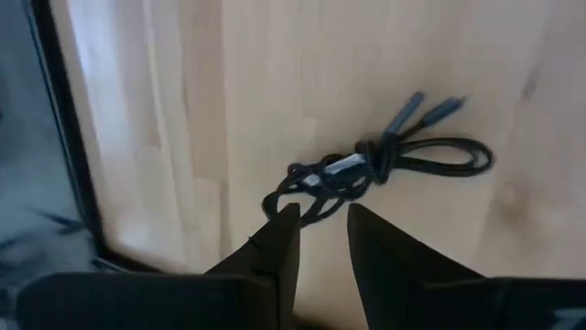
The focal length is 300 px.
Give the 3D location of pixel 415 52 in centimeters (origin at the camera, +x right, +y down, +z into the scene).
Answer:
(8.6, -8.3, 21.3)

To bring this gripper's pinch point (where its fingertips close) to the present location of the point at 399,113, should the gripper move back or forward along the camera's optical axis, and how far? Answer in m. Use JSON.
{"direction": "forward", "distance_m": 0.121}

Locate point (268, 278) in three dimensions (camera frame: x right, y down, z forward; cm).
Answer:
(-0.5, 2.2, 6.0)

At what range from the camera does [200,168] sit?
33.1 cm

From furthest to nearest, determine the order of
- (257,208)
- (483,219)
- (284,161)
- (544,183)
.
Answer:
(257,208) → (284,161) → (483,219) → (544,183)

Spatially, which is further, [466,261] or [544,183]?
[466,261]

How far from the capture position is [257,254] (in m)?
0.068

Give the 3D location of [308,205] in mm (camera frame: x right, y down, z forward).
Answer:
(12, 37, 292)

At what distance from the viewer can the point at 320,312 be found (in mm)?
331

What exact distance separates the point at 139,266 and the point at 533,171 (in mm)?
488

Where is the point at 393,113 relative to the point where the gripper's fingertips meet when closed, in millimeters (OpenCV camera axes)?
(67, -62, 123)

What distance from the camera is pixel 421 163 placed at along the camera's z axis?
0.767 ft

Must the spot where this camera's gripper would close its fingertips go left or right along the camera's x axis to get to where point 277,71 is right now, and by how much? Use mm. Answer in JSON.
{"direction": "left", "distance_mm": 26}

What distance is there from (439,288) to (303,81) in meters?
0.224

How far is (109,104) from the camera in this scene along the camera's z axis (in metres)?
0.357

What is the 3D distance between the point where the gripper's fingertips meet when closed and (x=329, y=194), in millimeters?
152

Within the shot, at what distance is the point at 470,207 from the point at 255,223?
20.8 cm

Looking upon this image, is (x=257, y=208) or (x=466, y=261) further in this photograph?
(x=257, y=208)

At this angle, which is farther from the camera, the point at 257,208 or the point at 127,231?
the point at 127,231

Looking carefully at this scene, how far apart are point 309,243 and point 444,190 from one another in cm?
14.0

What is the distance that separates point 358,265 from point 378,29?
0.185 metres

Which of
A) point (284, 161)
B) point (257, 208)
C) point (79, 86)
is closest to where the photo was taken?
point (284, 161)

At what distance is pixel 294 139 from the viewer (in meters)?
0.274

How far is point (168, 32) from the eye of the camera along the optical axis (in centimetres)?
29.0

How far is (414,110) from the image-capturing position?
0.226m

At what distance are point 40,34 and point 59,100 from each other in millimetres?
78

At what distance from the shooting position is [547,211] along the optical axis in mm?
214
